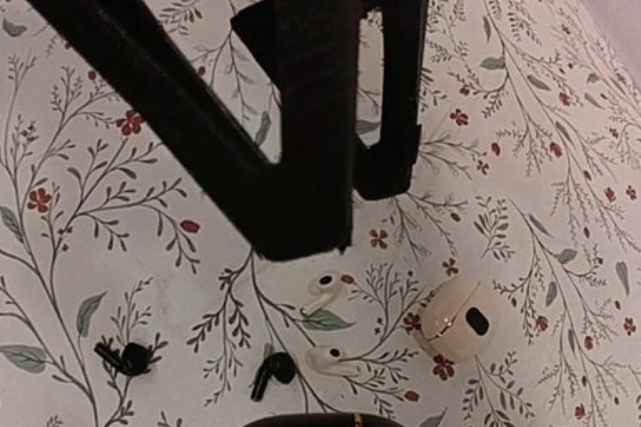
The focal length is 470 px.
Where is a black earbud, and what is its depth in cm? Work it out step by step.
Pixel: (278, 366)
Opposite edges: (253, 385), (292, 361)
Apparent span = sqrt((292 - 253)^2 + (385 - 361)^2) = 46 px
Real span ≈ 2.5 cm
Depth = focal length * real span / apparent span = 470 * 2.5 / 46 = 25.5 cm
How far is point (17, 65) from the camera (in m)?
0.273
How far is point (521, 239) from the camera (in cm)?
33.7
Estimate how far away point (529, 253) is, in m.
0.335
